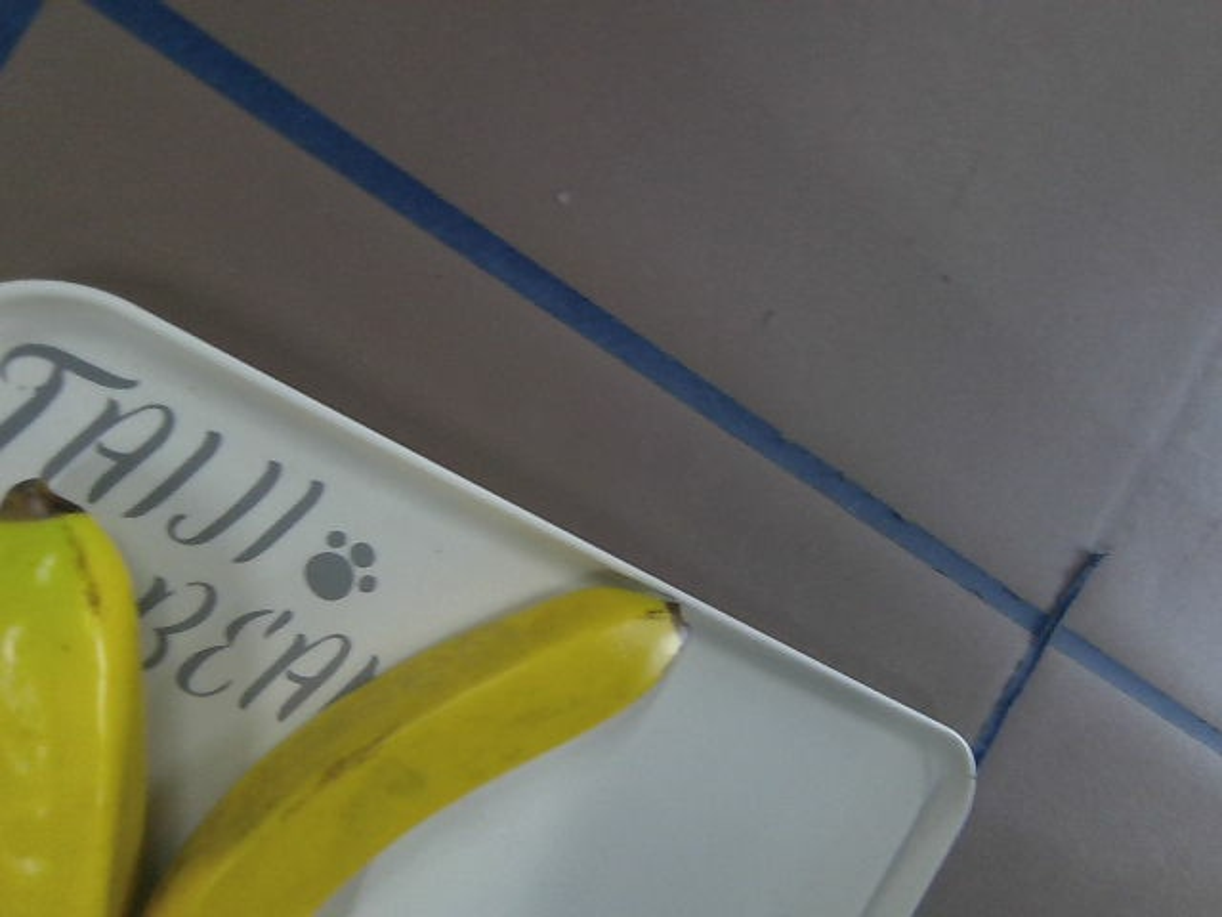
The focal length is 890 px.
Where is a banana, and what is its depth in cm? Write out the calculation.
Position in the image: (503, 692)
Opposite edges: (362, 686), (441, 806)
Size in pixels = sqrt((441 - 362)^2 + (806 - 686)^2) = 144 px
Actual size: about 3.9 cm
Depth = focal length * actual size / size in pixels = 890 * 3.9 / 144 = 24.1 cm
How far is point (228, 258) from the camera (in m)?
0.218
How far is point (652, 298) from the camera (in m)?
0.266
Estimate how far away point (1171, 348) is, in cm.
36.4
